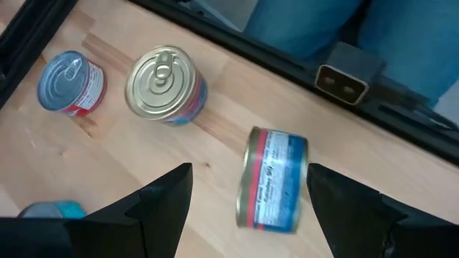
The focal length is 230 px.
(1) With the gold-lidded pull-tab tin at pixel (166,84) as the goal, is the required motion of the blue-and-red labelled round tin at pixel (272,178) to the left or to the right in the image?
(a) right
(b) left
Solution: b
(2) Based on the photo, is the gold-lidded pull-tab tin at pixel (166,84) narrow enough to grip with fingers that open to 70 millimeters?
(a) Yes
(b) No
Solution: b
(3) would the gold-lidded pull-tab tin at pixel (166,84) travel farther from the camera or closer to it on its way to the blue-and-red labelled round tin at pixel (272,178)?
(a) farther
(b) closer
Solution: b
